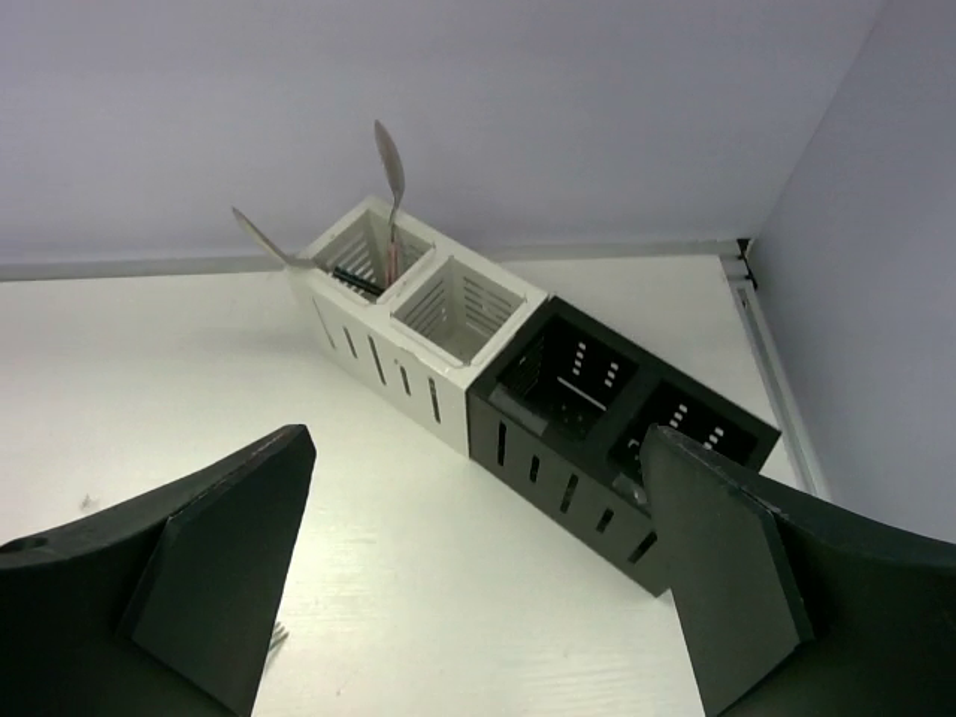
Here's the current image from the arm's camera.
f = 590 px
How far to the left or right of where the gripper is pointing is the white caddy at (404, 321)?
Left 2.2 inches

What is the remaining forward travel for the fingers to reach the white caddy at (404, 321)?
9.7 inches

